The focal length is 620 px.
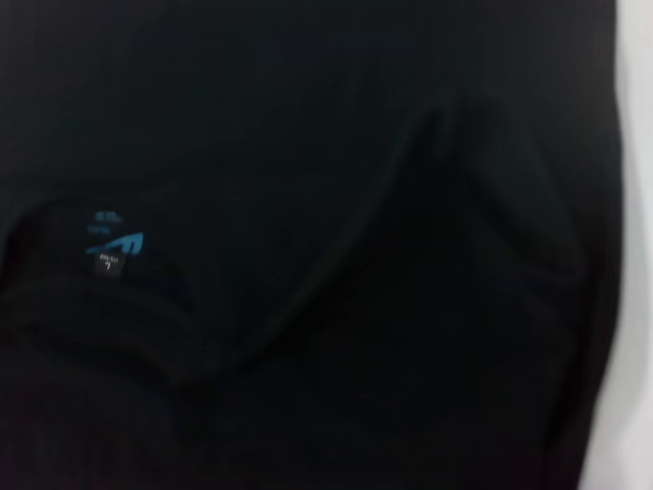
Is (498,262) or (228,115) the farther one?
(228,115)

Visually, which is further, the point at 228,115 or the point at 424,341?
the point at 228,115

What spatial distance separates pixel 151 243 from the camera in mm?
330

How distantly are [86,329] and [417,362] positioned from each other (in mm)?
180

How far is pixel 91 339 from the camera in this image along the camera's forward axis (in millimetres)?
320

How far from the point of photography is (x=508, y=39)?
285 millimetres

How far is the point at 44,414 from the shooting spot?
31.4 centimetres

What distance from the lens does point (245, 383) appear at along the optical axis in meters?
0.273

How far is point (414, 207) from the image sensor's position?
273 millimetres

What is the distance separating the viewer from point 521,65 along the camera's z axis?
0.277 meters

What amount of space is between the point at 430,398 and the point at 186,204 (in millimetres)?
169

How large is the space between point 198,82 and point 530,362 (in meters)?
0.247

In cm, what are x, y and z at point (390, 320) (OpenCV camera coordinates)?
(2.4, 3.1, 25.7)

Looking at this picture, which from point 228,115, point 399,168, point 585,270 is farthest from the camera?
point 228,115

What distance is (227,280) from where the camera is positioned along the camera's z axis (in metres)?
0.300

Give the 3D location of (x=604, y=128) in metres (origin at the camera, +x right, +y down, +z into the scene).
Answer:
(0.109, -0.048, 0.251)

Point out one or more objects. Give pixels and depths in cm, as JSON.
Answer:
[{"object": "shirt", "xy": [357, 153], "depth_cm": 29.7}]
